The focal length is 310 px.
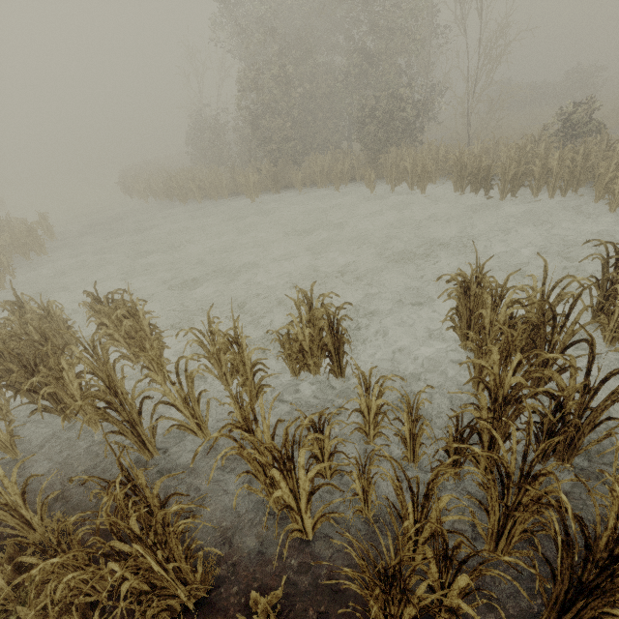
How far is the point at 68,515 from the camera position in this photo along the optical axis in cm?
432

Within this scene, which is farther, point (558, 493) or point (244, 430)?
point (244, 430)

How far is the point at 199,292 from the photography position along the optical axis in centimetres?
987

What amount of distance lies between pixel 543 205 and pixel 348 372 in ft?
34.8

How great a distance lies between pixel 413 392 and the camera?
5.28 m

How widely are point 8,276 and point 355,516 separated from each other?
1804 cm

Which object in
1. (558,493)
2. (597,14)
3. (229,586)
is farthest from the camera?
(597,14)

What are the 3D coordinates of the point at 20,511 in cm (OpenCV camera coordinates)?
(-357, 250, 383)

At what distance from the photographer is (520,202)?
38.7 ft

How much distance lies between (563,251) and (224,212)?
15694mm

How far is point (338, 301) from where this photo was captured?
812 centimetres

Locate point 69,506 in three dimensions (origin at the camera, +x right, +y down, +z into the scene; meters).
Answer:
(-3.45, 2.82, 4.44)

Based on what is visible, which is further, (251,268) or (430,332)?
(251,268)

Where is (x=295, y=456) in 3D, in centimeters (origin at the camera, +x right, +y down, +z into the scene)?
(-21, 219, 460)

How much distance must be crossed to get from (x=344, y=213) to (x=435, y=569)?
1364 centimetres

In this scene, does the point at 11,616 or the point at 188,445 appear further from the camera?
the point at 188,445

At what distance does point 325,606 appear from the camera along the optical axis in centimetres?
311

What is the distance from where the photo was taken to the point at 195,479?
450 cm

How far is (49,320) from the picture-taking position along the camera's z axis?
726cm

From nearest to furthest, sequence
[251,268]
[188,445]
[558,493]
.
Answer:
[558,493], [188,445], [251,268]

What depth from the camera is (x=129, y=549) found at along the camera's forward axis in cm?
261

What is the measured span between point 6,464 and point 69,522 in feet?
12.3
